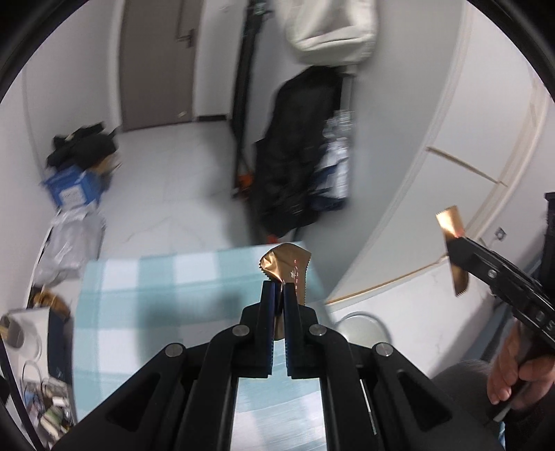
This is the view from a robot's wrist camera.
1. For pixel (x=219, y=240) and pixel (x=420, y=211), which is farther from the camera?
pixel (x=219, y=240)
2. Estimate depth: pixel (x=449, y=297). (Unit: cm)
91.6 centimetres
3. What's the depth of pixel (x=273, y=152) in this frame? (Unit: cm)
44.1 centimetres
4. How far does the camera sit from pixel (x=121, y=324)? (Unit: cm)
24.7 centimetres
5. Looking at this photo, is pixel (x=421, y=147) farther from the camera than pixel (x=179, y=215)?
no
